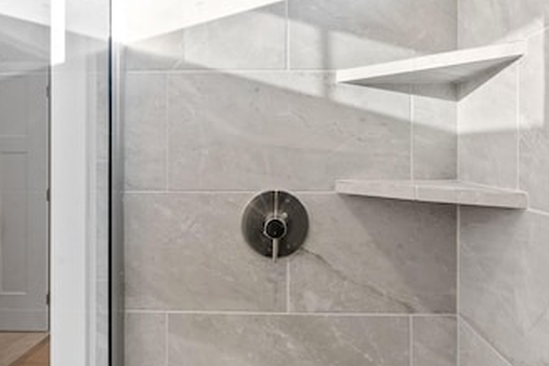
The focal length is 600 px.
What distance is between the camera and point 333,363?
4.81 feet

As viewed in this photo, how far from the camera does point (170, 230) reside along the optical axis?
4.81ft

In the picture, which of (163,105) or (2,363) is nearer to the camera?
(2,363)

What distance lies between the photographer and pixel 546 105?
0.94 meters

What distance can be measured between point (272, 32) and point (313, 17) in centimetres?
11

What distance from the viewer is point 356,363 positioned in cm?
146

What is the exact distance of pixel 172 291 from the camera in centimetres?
147

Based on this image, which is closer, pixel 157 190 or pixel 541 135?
pixel 541 135

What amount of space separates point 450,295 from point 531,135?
1.83 ft

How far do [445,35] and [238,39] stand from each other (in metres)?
0.49

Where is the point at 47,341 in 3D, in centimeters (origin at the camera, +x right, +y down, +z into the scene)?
(-41, 28, 113)

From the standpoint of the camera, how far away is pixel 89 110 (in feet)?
4.18

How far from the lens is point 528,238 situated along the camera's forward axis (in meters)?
1.03

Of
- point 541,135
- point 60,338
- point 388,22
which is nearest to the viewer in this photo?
point 541,135

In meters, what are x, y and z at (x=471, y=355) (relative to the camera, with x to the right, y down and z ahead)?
(0.43, 0.37, 1.35)

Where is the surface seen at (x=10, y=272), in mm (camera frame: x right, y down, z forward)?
(-420, 140, 989)

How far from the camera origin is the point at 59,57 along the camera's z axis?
1112mm

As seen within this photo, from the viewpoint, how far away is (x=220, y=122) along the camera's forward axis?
1.44 metres

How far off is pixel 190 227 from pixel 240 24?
498 millimetres

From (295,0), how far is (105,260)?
74 cm

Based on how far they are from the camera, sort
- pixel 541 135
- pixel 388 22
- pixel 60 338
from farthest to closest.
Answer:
1. pixel 388 22
2. pixel 60 338
3. pixel 541 135

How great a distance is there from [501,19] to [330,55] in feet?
1.36

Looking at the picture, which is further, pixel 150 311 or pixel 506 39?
pixel 150 311
